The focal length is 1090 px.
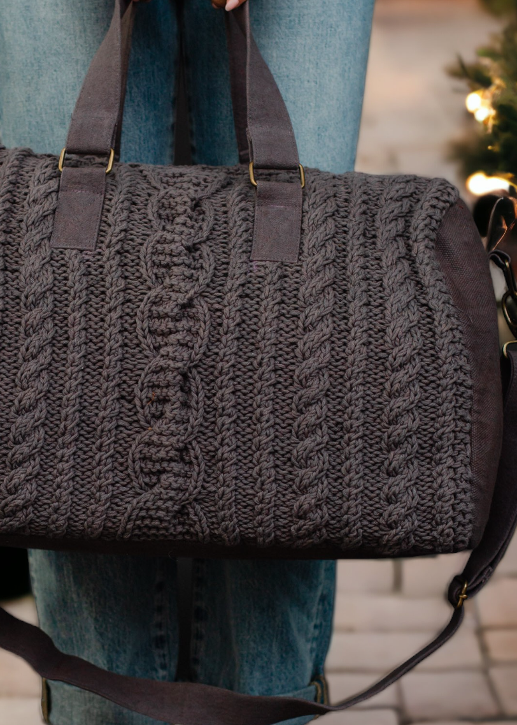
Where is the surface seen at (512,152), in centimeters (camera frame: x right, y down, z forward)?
(36, -30, 154)

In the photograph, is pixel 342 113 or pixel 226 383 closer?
pixel 226 383

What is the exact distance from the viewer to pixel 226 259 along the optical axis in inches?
39.5

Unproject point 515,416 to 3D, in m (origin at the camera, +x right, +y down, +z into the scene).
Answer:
(0.26, 0.05, 1.11)

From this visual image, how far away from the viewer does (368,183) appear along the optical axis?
3.45 ft

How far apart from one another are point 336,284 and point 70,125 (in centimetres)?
30

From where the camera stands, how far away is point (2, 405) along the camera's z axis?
0.99 metres

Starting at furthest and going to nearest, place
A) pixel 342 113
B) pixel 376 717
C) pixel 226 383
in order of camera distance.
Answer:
pixel 376 717
pixel 342 113
pixel 226 383

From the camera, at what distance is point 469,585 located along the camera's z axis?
1108mm

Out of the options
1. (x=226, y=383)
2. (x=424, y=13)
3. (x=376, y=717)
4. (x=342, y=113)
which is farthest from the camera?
(x=424, y=13)

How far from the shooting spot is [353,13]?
1170mm

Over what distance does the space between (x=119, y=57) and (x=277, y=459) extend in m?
0.42

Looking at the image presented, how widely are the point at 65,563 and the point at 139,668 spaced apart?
161 mm

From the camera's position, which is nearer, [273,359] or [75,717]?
[273,359]

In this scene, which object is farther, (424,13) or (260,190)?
(424,13)

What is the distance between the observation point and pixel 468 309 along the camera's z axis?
104 centimetres

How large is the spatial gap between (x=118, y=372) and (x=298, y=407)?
166 mm

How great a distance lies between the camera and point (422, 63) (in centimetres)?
555

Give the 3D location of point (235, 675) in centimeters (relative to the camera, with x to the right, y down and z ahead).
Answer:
(-3, 36, 128)

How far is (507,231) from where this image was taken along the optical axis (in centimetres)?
116

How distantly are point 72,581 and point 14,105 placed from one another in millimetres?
534

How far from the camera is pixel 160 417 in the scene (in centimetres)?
98

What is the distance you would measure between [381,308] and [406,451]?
0.13 m
